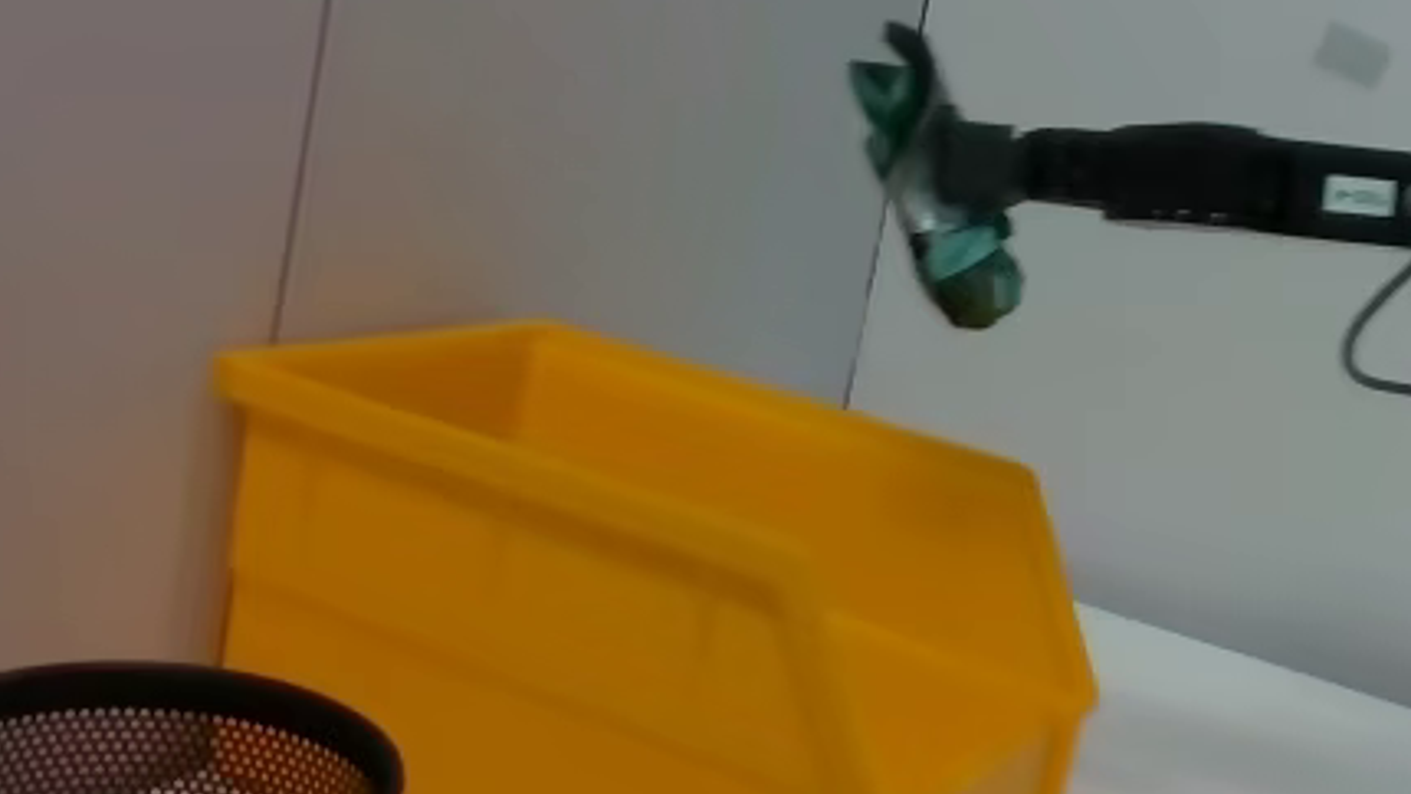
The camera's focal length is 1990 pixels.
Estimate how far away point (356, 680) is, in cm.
52.6
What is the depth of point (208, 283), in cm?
52.4
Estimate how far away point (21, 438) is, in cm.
47.8
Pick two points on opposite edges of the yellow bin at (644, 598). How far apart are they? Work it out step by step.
Actual span ≈ 23.8 cm
Opposite edges: (229, 537), (1066, 784)
Apparent span = √((1066 - 229)² + (784 - 537)²) = 873 px
